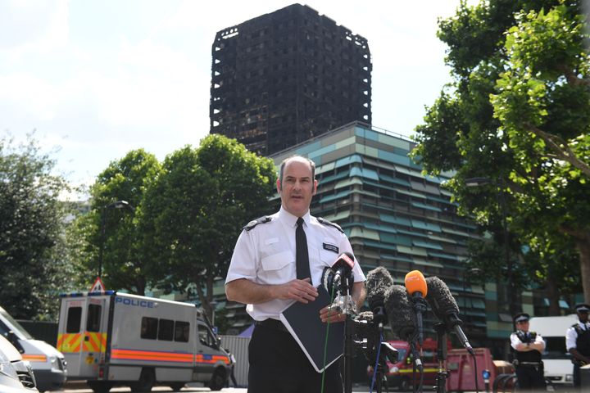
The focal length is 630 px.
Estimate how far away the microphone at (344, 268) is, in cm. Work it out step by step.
Edge pixels: (349, 252), (349, 279)
Physical size across the line of sight ≈ 12.8 cm
Size in pixels = 279 - 252 = 27 px
Depth = focal length · physical size / size in pixels = 630 · 12.8 / 27 = 298.7 cm
